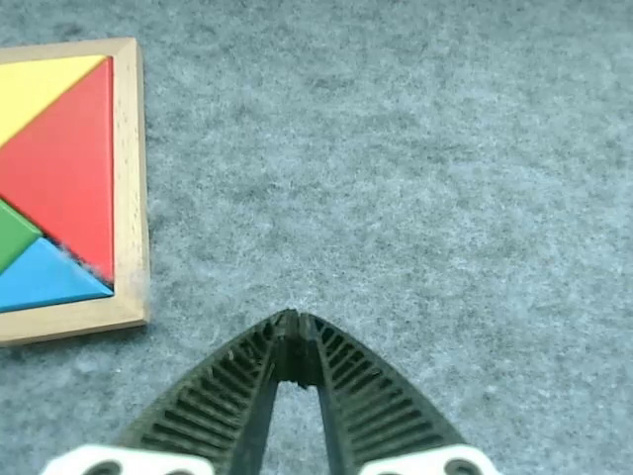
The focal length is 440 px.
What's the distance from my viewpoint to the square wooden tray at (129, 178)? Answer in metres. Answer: About 0.165 metres
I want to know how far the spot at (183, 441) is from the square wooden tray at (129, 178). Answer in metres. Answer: About 0.114 metres
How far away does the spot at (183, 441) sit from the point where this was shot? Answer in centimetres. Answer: About 8.0 centimetres
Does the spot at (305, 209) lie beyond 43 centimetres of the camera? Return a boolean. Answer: False
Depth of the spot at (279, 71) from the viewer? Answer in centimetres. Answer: About 19.8 centimetres
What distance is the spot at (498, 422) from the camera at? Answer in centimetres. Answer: About 14.9 centimetres
